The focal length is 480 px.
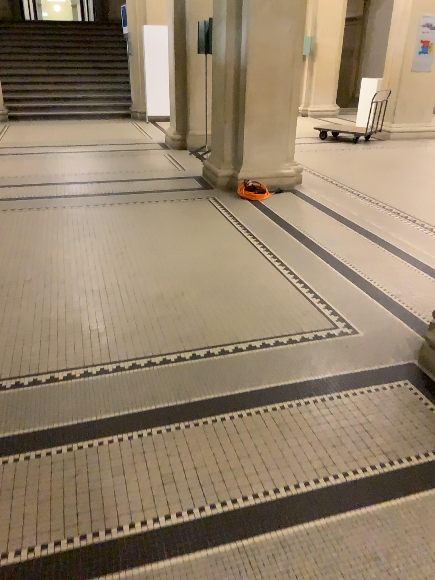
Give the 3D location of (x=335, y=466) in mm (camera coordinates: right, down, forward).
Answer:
(461, 710, 1871)

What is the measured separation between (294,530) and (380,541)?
28cm

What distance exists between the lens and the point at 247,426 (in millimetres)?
2080

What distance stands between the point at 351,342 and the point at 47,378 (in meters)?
1.63

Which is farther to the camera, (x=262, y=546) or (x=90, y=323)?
(x=90, y=323)

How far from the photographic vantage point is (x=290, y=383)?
7.73 ft

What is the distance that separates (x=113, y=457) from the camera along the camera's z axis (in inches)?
75.0

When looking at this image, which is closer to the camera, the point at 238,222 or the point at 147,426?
the point at 147,426

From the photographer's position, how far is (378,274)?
355 centimetres

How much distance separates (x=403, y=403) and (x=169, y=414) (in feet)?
3.50

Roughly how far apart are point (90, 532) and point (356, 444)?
1073 millimetres

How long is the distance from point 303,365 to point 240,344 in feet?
1.23

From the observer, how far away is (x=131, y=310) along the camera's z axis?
3.02 m

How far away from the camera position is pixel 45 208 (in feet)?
16.2

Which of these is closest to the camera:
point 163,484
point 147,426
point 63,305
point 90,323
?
point 163,484

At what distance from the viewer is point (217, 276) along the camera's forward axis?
3.50 m

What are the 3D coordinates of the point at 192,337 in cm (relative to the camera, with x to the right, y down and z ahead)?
(-14, 31, 274)

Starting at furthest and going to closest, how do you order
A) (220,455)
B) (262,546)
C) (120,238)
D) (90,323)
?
(120,238) > (90,323) > (220,455) > (262,546)

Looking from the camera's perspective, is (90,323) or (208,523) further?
(90,323)

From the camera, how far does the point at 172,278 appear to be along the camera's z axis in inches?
136

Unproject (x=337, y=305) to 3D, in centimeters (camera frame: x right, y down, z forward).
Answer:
(78, 14, 310)

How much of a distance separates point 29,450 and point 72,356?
0.70 m

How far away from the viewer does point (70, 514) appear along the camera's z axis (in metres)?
1.67
